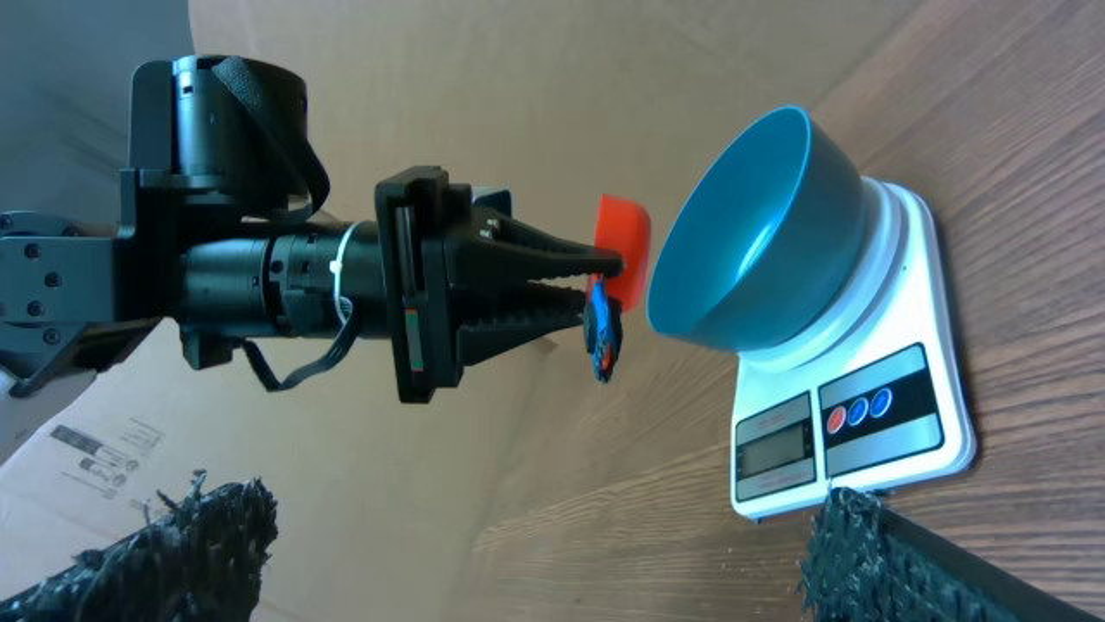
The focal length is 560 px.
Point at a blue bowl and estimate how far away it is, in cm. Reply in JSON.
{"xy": [777, 234], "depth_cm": 28.9}
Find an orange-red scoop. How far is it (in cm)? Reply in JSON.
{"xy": [624, 230], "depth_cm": 27.3}
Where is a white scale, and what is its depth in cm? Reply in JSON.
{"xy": [850, 406], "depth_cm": 30.0}
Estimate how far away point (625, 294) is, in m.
0.264
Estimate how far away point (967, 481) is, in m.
0.243
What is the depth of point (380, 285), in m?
0.240
